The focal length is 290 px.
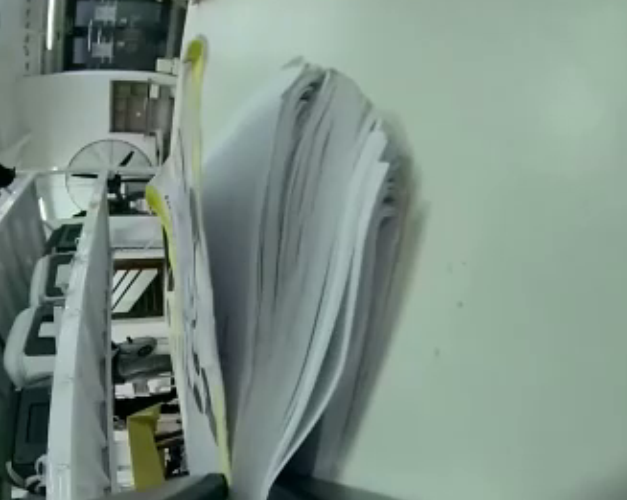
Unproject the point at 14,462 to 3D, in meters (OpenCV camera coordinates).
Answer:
(-0.674, 0.448, 0.312)

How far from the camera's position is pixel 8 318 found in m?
0.770

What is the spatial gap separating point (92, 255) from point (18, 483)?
2.559 ft

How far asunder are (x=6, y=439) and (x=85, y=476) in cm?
26.4

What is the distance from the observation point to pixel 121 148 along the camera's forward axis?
2.284m

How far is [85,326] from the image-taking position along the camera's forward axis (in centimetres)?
62.2

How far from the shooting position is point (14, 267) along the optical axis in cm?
88.4

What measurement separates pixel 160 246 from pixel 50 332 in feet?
4.205

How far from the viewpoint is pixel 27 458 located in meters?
0.336

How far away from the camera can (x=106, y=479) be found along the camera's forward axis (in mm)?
590

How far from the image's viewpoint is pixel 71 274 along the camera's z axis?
0.683m

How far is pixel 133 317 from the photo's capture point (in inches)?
127.77

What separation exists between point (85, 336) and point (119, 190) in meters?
2.088

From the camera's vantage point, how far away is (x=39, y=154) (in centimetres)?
346.3

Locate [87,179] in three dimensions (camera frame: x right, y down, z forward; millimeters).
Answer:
(-1810, -710, 2011)

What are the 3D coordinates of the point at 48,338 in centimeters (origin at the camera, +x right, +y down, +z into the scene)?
(-80.7, 22.7, 62.9)
